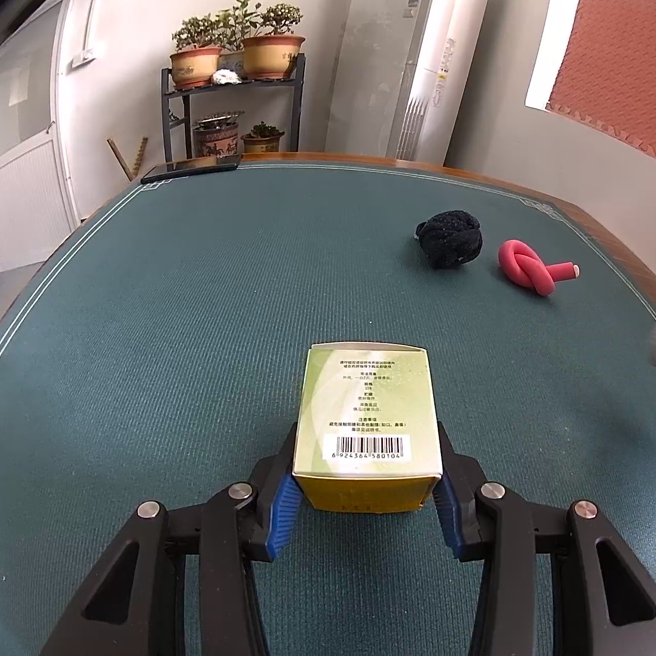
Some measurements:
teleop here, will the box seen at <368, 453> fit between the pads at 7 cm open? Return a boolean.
true

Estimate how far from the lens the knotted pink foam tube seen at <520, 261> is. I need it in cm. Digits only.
25.0

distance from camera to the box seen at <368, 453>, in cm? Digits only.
9.0

